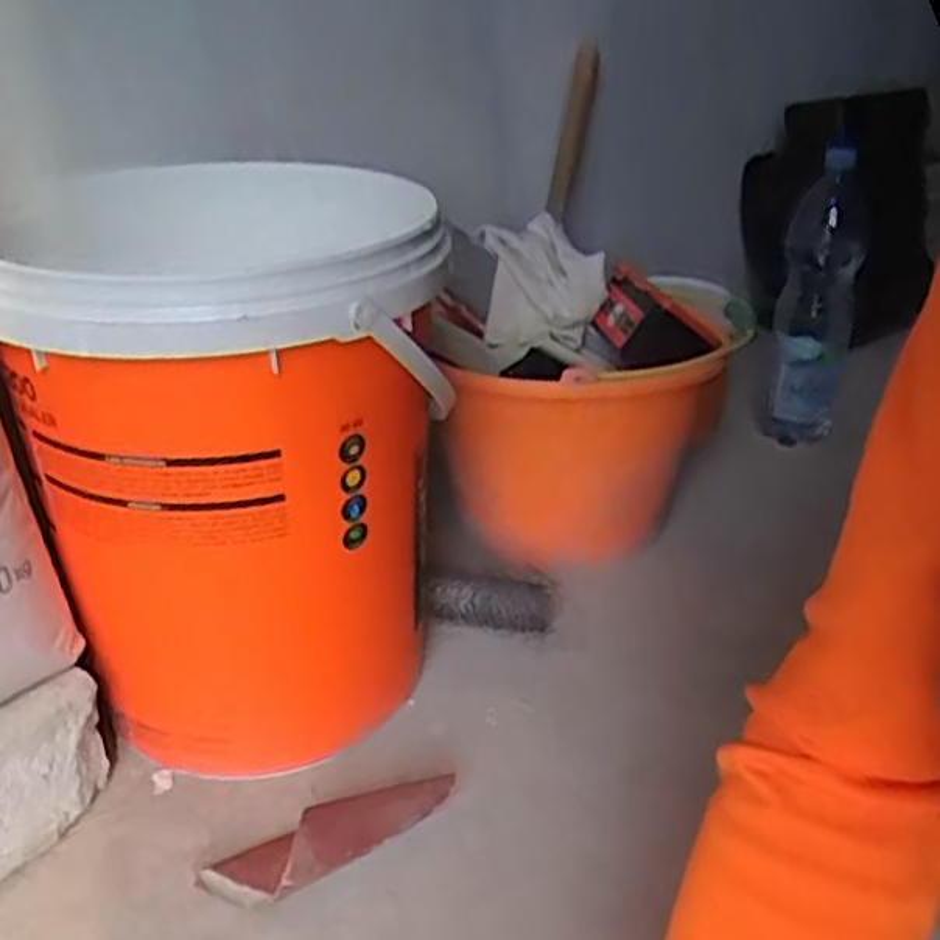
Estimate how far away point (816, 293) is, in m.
1.090
